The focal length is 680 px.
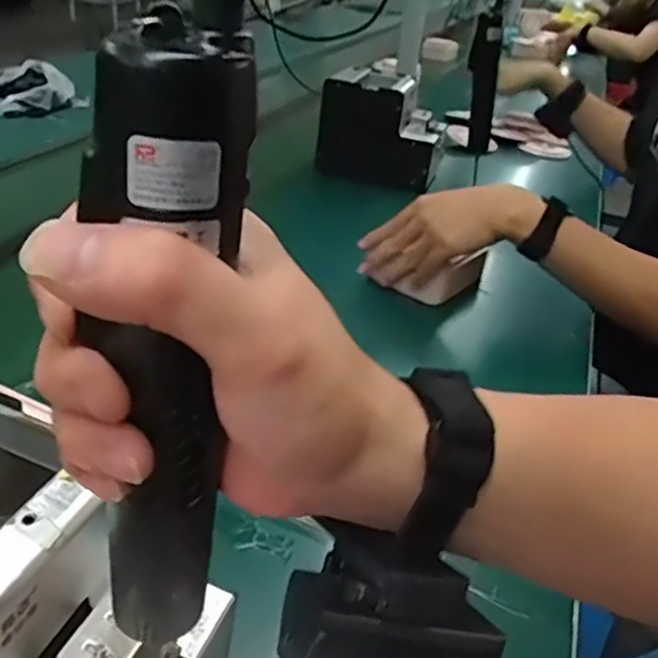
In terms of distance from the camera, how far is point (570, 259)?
0.69 m

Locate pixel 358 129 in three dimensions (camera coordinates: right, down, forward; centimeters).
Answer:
(4.4, -30.3, 102.9)

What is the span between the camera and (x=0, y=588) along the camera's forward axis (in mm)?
242

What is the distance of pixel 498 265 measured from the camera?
30.05 inches

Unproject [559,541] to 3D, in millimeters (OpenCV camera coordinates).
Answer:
(83, 77, 249)

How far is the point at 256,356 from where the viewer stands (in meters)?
0.16

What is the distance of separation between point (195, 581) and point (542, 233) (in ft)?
1.78

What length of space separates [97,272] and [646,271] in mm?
650

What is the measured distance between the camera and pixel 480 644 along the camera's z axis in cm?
22.9

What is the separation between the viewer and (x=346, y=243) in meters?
1.05

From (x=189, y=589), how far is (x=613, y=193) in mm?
1143

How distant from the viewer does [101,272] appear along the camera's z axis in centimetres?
14.8

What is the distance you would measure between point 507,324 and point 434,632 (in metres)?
0.63

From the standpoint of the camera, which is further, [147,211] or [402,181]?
[402,181]

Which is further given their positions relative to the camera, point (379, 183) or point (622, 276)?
point (379, 183)

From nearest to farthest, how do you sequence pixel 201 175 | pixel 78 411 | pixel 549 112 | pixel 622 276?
1. pixel 201 175
2. pixel 78 411
3. pixel 622 276
4. pixel 549 112

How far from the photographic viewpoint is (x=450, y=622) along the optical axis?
224mm

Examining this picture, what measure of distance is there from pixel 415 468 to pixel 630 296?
1.853 ft

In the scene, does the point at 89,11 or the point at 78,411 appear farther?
the point at 89,11

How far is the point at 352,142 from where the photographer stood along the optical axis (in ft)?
3.43

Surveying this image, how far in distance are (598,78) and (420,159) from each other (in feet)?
6.25

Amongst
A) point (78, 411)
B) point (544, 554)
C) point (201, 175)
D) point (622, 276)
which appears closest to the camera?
point (201, 175)

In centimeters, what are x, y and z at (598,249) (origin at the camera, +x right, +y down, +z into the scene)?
(26.9, -7.9, 68.6)
